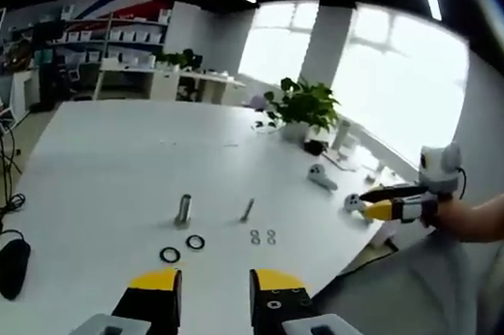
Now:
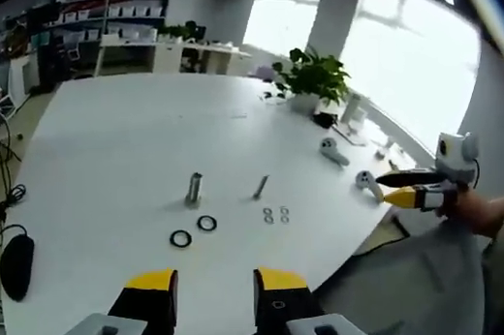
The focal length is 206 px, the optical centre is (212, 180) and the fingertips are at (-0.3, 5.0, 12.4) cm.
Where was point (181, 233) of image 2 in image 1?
[171, 250]
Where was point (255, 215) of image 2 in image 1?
[242, 236]
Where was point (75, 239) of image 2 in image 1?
[69, 249]
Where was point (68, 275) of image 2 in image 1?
[61, 282]
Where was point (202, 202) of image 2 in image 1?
[191, 223]
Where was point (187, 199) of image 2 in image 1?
[177, 219]
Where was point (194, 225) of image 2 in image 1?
[183, 243]
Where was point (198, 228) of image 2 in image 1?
[186, 247]
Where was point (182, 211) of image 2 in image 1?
[172, 230]
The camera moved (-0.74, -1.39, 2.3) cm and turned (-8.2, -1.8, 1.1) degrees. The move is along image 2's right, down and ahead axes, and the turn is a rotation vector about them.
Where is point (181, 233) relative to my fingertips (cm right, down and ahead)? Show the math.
Match in image 1: (171, 250)
Lens distortion: too large to triangulate
Depth by eye ≈ 32.1 cm
Right of the camera ≈ -5.0 cm
Down from the camera ≈ 8.6 cm
From the fingertips = (right, down, depth) − fingertips = (-5.0, 8.6, 32.1) − (-0.3, 5.0, 12.4) = (-4.7, 3.6, 19.7) cm
Would the fingertips close on that exact spot? no
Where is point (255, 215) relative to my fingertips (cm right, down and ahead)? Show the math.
Match in image 1: (242, 236)
Lens distortion: too large to triangulate
Depth by eye ≈ 38.0 cm
Right of the camera ≈ 8.1 cm
Down from the camera ≈ 6.7 cm
From the fingertips = (right, down, depth) − fingertips = (8.1, 6.7, 38.0) − (-0.3, 5.0, 12.4) = (8.4, 1.7, 25.6) cm
Would the fingertips close on that exact spot? no
